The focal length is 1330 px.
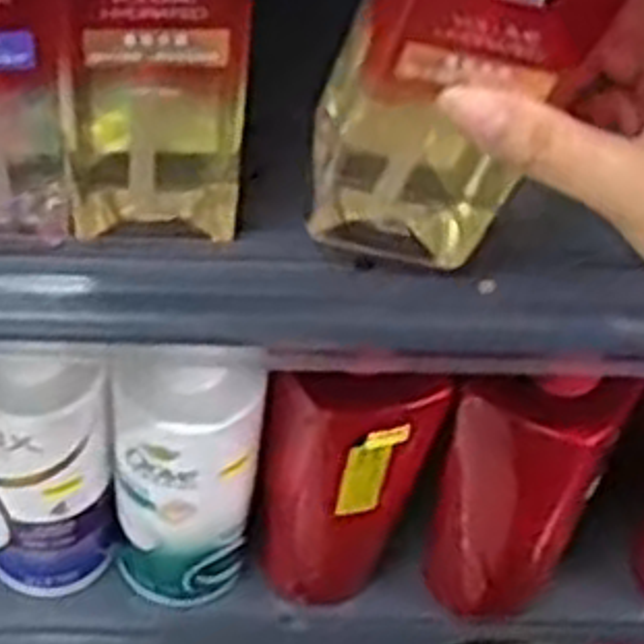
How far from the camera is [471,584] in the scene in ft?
2.528

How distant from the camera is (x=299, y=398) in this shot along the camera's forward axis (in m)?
0.636

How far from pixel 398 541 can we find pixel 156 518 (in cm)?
15.0

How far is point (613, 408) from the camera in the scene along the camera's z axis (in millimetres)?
639

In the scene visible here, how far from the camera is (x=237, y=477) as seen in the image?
67.3 centimetres

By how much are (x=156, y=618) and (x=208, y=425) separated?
0.202 metres

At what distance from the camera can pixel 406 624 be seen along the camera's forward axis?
796 mm

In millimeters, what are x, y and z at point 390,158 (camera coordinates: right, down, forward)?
(23, -57, 463)

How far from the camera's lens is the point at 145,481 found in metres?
0.663

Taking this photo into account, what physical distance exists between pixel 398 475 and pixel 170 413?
0.126 m

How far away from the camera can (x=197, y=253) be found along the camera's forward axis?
0.497 metres

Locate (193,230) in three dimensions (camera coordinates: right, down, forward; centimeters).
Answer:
(-4.8, -3.4, 49.4)

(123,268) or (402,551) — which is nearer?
(123,268)

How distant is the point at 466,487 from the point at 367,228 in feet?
0.979

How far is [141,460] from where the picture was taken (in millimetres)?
649

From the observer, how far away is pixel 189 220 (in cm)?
49.8

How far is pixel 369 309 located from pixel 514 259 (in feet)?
0.192

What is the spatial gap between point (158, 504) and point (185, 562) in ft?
0.221

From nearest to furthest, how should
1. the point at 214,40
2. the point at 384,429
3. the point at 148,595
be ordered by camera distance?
the point at 214,40 → the point at 384,429 → the point at 148,595

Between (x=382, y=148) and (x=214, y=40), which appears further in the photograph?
(x=382, y=148)

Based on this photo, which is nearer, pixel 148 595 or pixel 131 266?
pixel 131 266

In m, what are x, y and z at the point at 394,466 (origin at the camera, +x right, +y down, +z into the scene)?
(0.036, 0.072, 0.670)

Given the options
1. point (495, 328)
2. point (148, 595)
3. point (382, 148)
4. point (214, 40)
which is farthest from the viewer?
point (148, 595)
